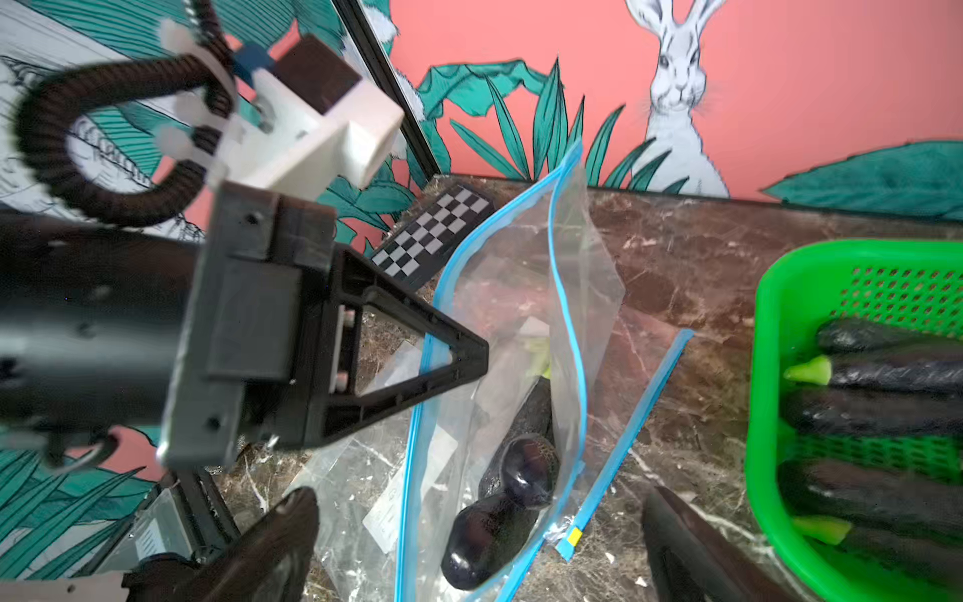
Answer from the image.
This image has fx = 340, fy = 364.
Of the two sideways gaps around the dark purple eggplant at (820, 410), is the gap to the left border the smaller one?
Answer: no
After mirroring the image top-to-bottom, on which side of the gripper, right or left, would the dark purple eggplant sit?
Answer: right
